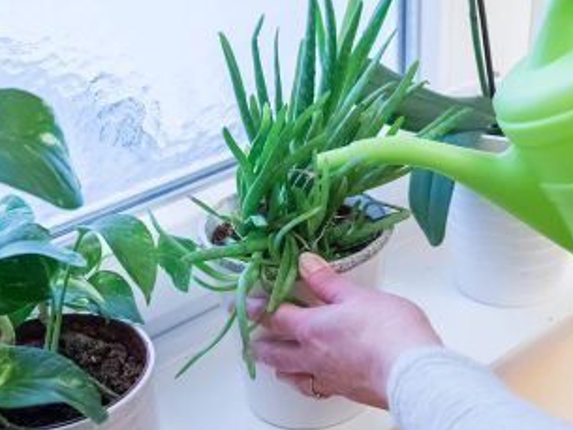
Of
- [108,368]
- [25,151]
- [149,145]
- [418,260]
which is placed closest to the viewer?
[25,151]

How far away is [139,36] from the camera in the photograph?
2.02ft

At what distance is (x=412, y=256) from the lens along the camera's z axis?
30.5 inches

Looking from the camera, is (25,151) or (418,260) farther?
(418,260)

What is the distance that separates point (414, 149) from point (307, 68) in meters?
0.10

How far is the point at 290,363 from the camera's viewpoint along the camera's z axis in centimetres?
52

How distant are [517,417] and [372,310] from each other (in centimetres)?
12

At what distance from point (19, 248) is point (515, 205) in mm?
235

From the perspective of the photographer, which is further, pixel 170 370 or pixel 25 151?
pixel 170 370

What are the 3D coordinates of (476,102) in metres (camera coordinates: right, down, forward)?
(0.13, -0.08, 0.61)

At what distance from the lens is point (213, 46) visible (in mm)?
653

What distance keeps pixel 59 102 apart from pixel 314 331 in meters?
0.23

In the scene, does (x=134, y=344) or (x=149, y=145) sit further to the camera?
(x=149, y=145)

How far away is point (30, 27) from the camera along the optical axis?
57cm

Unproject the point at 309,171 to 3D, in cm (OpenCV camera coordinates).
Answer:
(1, -2, 51)

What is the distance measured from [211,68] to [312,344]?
25 centimetres

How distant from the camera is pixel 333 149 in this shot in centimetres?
52

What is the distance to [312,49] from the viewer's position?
0.54 meters

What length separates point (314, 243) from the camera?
0.51m

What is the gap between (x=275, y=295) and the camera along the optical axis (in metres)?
0.49

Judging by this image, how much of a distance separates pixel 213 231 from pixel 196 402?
0.47 feet

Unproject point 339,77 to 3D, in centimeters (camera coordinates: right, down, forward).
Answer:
(3, -8, 54)

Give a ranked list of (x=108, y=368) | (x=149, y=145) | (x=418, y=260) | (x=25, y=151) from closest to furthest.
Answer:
(x=25, y=151) < (x=108, y=368) < (x=149, y=145) < (x=418, y=260)
